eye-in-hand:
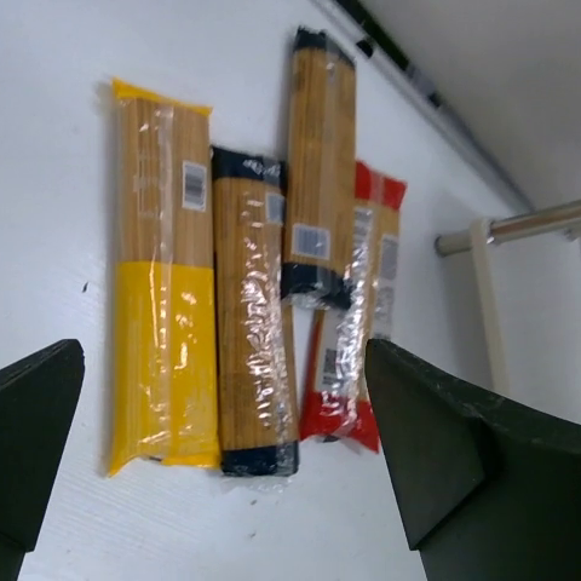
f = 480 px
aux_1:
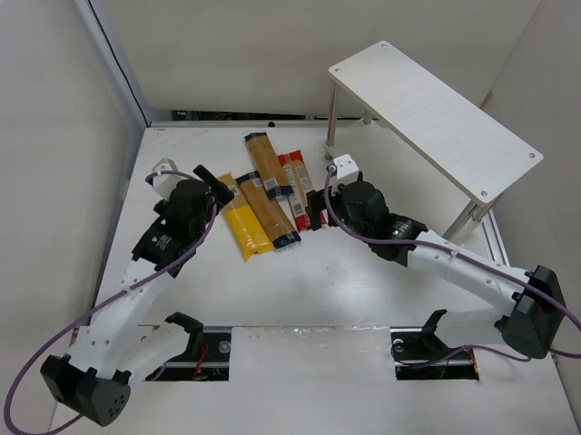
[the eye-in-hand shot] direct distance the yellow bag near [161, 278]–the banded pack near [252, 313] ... 8.4 cm.
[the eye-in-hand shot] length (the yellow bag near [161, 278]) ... 28.7 cm.
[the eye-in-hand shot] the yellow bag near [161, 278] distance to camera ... 35.9 cm.
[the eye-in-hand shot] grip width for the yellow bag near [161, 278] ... 8.1 cm.
